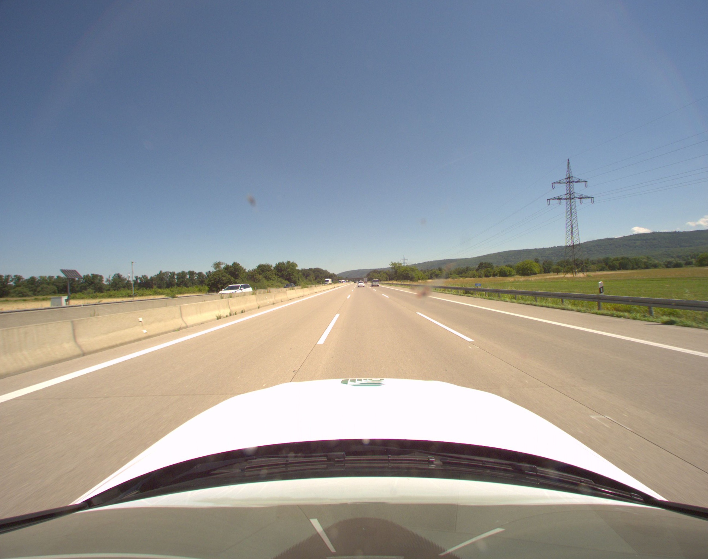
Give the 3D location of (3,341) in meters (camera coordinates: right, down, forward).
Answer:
(-6.33, 1.12, 4.72)

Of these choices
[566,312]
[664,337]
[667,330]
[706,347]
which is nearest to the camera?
[706,347]

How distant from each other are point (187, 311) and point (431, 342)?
8.78 meters

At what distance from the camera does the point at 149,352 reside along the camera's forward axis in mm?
6109

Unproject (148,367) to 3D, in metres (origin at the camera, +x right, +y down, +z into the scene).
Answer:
(-3.99, 1.67, 5.02)

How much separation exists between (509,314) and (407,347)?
7.44m

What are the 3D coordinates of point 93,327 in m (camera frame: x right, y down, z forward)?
(-6.32, 1.17, 6.32)

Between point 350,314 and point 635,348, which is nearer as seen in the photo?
point 635,348

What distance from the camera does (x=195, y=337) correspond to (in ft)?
24.8

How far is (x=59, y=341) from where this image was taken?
557cm

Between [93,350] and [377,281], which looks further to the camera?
[377,281]

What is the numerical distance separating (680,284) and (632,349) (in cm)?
4828

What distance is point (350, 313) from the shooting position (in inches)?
498

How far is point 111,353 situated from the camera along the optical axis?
20.1 feet

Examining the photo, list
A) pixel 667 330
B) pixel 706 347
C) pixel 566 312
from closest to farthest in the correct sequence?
pixel 706 347, pixel 667 330, pixel 566 312

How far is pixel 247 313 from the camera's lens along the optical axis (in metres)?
13.6

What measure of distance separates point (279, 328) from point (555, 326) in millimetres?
8772

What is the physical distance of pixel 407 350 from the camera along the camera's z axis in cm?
577

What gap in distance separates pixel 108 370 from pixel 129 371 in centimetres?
52

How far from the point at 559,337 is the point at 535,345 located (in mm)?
1426

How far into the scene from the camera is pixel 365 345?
6157mm

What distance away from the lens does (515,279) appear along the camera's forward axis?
7677cm

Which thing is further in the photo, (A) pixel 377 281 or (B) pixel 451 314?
(A) pixel 377 281
